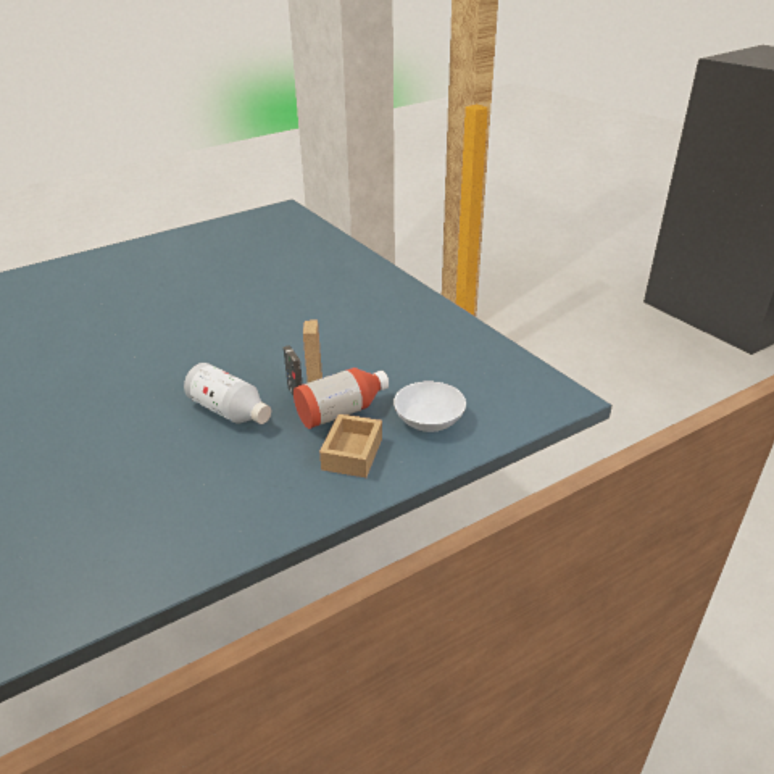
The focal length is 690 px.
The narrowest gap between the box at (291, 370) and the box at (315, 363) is 0.9 cm.
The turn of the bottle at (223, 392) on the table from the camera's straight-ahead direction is 53°.
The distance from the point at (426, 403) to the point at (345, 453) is 19.6 cm.
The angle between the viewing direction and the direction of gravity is 54°.
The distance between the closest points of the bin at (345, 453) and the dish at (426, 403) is 3.3 cm.
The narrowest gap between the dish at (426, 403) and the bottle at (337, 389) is 2.3 cm.
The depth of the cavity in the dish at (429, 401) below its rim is 2.7 cm.
